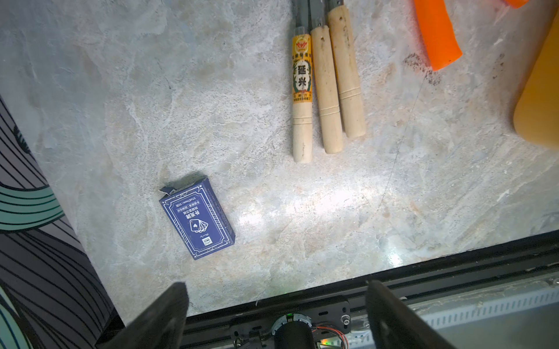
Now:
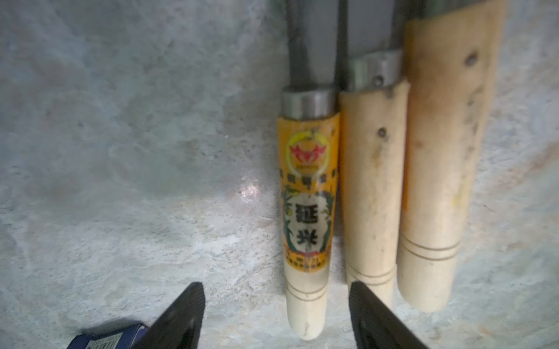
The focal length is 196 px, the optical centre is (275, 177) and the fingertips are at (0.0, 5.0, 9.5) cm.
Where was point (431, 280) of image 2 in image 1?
[352, 109]
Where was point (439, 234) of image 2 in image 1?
[349, 81]
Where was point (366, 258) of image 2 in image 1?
[325, 96]
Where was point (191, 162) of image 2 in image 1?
[258, 62]
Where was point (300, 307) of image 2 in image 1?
[300, 131]
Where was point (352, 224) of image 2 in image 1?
[318, 82]
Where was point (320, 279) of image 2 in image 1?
[308, 109]
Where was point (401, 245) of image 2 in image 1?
[339, 97]
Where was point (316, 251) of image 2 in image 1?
[305, 89]
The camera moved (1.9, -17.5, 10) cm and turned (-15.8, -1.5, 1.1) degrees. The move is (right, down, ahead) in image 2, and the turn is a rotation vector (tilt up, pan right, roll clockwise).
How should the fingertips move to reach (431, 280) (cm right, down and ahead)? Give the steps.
In image 1: (352, 109)
Lens distortion: small
With the camera's turn undone = (352, 109) rotated by (15.8, 1.5, -1.1) degrees = (368, 37)
Disparity in y = 37 - 280 = -243 px
Pixels from centre = 37 - 177 = -140 px
Depth = (focal length * move down - pixels from centre * move ahead) / disparity = (196 * (-17.5) - (-140) * 10) / (-243) = (-3430 - (-1400)) / (-243) = -2030 / (-243) = 8.4 cm
Right of the camera ≈ 6.6 cm
Down from the camera ≈ 4.1 cm
Offset = (right, down, depth) - fingertips = (6.6, 4.1, 8.4) - (0.0, 5.0, 9.5) = (6.6, -0.9, -1.1) cm
Between the fingers? no
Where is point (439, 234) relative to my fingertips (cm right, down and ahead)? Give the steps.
In image 1: (349, 81)
Lens distortion: small, but non-square pixels can throw off triangulation
Depth by eye ≈ 7.7 cm
Right of the camera ≈ 6.5 cm
Down from the camera ≈ 2.1 cm
Offset = (right, down, depth) - fingertips = (6.5, 2.1, 7.7) - (0.0, 5.0, 9.5) = (6.5, -2.9, -1.8) cm
Between the fingers? no
